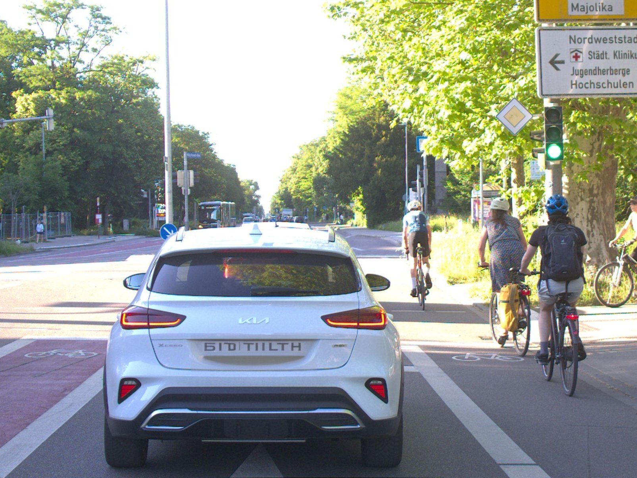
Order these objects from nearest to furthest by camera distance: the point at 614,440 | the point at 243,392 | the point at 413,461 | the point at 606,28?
the point at 243,392 → the point at 413,461 → the point at 614,440 → the point at 606,28

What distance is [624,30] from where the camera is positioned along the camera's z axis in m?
20.4

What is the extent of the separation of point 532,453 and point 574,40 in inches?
478

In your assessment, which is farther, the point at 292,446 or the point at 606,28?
the point at 606,28

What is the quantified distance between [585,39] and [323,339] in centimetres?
1380

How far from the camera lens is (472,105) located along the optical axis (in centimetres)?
2208

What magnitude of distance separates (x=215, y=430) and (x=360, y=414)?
81cm

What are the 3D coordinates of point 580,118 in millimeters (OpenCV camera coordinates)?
(4243, -1950, 22112)

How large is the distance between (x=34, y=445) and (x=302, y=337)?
275 centimetres

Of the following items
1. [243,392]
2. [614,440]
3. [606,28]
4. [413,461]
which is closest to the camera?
[243,392]

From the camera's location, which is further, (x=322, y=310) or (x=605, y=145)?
(x=605, y=145)

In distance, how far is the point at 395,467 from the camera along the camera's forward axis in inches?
317

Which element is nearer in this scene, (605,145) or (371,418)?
(371,418)

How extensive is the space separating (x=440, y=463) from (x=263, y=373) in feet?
5.76

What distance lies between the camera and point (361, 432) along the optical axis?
7624mm

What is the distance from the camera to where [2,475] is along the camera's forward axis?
8271mm

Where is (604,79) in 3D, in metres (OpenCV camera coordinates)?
(4.27, -2.36, 20.35)

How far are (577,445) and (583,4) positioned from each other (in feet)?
39.5

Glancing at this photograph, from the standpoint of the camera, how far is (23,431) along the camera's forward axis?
32.9ft

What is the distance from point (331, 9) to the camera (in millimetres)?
24376

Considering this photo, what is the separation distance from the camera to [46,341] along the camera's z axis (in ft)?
55.5

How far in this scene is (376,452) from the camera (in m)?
8.10

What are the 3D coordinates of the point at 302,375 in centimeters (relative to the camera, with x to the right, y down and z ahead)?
(-9, 75, 756)
